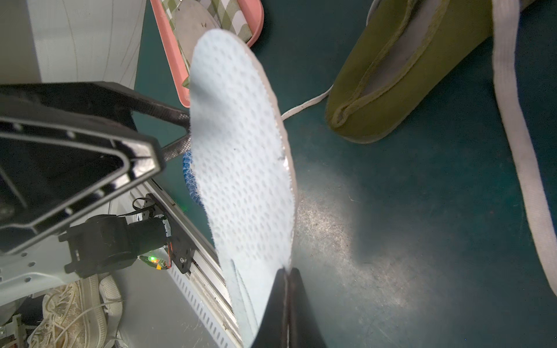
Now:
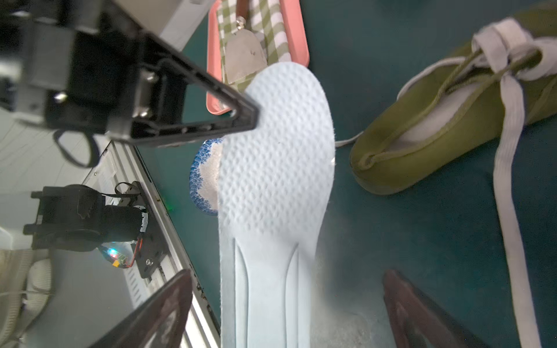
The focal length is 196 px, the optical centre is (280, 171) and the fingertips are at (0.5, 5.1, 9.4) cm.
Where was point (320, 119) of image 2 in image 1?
[257, 102]
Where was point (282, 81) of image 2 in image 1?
[209, 66]
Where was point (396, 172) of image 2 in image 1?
[376, 118]
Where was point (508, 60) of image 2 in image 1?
out of view
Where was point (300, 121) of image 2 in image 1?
[242, 114]
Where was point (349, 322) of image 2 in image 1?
[365, 270]
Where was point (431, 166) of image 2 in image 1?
[416, 97]
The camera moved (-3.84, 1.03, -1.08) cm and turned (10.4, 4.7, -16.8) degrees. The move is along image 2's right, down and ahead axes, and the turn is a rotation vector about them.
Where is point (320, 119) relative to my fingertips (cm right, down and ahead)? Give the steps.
Match in image 1: (257, 102)
Lens distortion: small
With the camera's turn undone = (257, 102) rotated by (-10.4, -4.7, 16.8) degrees = (257, 133)
Parallax in x = 257 − 320 = -63 px
Pixels from centre = 257 − 280 = -23 px
Depth = (focal length × move right − pixels from centre × move ahead) ÷ parallax = (196 × (-3.84) − (-23) × (-1.08)) ÷ (-63) = (-752.64 − 24.84) ÷ (-63) = -777.48 ÷ (-63) = 12.3 cm
Right of the camera ≈ 2.5 cm
Down from the camera ≈ -3.1 cm
From the fingertips = (right, down, depth) − fingertips = (2.5, -3.1, 12.3) − (0.5, 5.1, 9.4) = (2.0, -8.2, 2.9) cm
Between the fingers? no
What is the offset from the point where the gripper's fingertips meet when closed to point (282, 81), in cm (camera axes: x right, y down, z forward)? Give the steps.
Match in image 1: (209, 66)
Lens distortion: small
With the camera's turn undone = (209, 66) rotated by (-10.4, -4.7, 16.8) degrees = (224, 89)
Parallax in x = 224 − 282 = -58 px
Pixels from centre = 224 − 280 = -56 px
Depth = (focal length × move right − pixels from centre × move ahead) ÷ parallax = (196 × (-3.84) − (-56) × (-1.08)) ÷ (-58) = (-752.64 − 60.48) ÷ (-58) = -813.12 ÷ (-58) = 14.0 cm
Right of the camera ≈ 0.1 cm
Down from the camera ≈ -6.0 cm
From the fingertips = (right, down, depth) − fingertips = (0.1, -6.0, 14.0) − (0.5, 5.1, 9.4) = (-0.4, -11.1, 4.6) cm
Between the fingers? no
